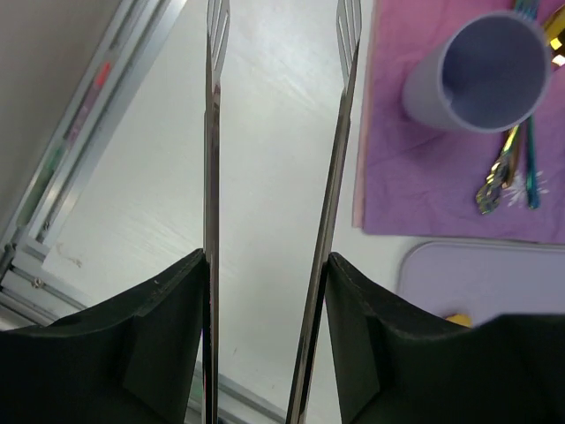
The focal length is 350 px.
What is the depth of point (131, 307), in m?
0.085
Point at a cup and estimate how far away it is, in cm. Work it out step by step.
Position in the image: (483, 81)
Opposite edges: (449, 39), (516, 123)
Size in pixels = √((516 − 449)² + (123 − 39)²) = 107 px
True size ≈ 7.9 cm
Depth = focal length × true size ÷ size in pixels = 350 × 7.9 ÷ 107 = 25.8 cm
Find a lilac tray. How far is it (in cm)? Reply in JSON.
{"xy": [483, 282], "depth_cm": 36.9}
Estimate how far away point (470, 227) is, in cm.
35.6
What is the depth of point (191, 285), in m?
0.121
